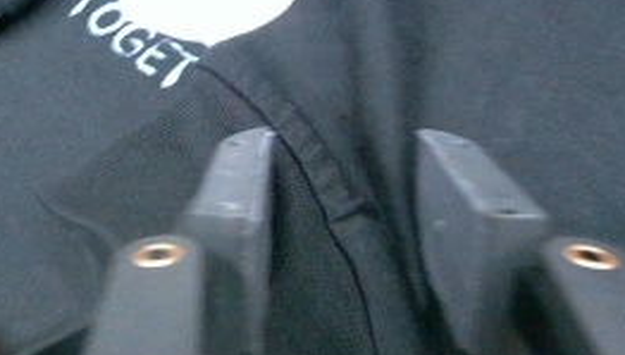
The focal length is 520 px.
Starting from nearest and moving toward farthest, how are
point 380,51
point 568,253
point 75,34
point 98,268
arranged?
point 568,253, point 98,268, point 380,51, point 75,34

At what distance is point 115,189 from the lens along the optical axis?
3.97 inches

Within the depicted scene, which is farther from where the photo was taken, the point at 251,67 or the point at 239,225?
the point at 251,67

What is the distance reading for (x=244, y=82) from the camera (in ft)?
0.36

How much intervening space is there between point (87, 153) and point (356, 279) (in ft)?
0.25

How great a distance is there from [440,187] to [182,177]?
4.8cm

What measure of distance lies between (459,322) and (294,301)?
0.03 metres

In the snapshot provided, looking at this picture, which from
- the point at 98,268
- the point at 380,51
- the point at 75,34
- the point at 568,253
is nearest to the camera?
the point at 568,253

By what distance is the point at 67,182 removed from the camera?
0.371 feet

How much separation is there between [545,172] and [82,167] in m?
0.10

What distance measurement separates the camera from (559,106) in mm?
122

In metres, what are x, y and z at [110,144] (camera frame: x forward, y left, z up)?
(0.124, 0.049, 0.008)

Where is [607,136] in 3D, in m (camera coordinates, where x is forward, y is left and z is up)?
(0.118, -0.067, 0.009)

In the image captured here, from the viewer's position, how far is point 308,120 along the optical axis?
100mm

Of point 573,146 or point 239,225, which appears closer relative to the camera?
point 239,225

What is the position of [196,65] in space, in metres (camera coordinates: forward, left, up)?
(0.128, 0.029, 0.028)

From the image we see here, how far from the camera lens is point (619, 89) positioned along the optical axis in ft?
0.40

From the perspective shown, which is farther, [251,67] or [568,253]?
[251,67]

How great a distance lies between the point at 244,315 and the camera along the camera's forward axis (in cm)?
7.3

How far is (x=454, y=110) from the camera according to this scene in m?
0.12

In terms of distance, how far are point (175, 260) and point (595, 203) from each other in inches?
3.60

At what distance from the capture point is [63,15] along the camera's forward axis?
0.14 meters

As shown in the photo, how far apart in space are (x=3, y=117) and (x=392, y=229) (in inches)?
4.02
